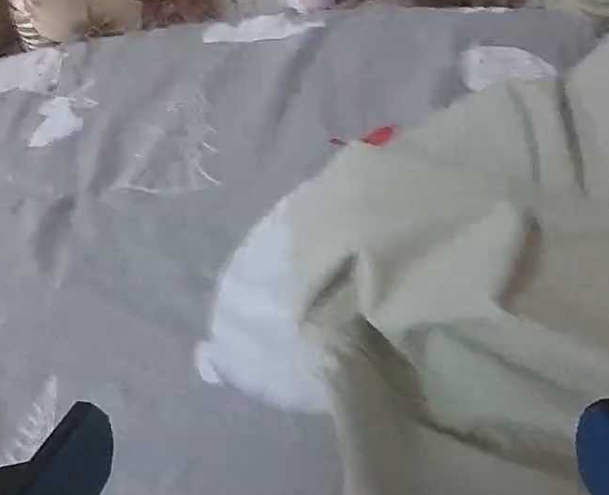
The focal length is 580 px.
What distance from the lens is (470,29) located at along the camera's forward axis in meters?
0.33

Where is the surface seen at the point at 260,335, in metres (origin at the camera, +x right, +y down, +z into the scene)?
(-0.016, 0.032, 0.208)

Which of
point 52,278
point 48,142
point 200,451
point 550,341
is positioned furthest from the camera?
point 48,142

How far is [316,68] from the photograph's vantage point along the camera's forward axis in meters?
0.32

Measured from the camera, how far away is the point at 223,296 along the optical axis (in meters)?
0.22

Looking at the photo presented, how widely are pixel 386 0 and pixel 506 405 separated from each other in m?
0.30

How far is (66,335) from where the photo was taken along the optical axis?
21.6 centimetres

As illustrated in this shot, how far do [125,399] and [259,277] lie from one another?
70 mm

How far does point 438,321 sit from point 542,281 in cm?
3.4

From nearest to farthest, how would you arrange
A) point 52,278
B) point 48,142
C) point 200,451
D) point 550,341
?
point 550,341
point 200,451
point 52,278
point 48,142

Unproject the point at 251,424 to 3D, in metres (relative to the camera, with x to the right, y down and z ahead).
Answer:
(-0.018, 0.058, 0.186)

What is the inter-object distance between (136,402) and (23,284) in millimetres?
85

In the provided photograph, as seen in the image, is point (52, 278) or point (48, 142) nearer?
point (52, 278)

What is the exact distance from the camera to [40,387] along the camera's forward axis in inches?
7.92

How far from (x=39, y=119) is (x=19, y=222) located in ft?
0.28

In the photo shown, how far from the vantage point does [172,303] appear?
0.725 ft

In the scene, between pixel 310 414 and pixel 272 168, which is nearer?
pixel 310 414

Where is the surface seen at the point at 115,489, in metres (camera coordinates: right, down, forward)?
(-0.063, 0.080, 0.174)

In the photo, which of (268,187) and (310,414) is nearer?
(310,414)

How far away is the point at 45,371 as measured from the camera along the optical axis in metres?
0.20

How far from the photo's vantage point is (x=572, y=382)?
0.15 meters

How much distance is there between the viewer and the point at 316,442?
18.0 centimetres
